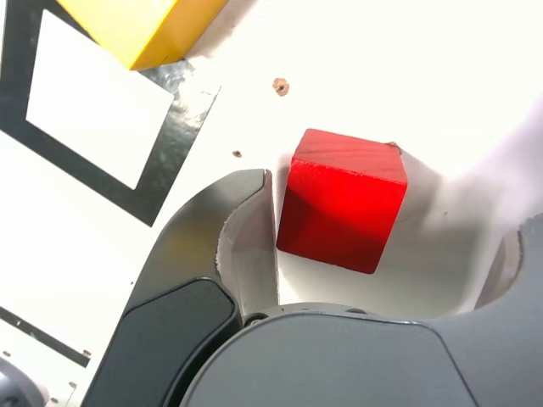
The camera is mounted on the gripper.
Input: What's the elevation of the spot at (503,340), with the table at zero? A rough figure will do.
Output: Its height is 99 millimeters.
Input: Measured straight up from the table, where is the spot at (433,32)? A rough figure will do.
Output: Its height is 0 millimeters.
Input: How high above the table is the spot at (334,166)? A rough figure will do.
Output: It's 39 millimeters up.
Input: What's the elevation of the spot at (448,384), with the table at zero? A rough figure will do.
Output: Its height is 109 millimeters.
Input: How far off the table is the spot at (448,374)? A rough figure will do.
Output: It's 107 millimeters up.
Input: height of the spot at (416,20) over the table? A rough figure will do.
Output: Its height is 0 millimeters.
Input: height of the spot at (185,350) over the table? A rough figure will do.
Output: Its height is 108 millimeters.
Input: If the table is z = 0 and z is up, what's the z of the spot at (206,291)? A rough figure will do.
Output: It's 95 millimeters up.
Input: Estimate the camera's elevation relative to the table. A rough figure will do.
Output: It's 144 millimeters up.
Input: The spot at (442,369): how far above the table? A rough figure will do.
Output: It's 107 millimeters up.
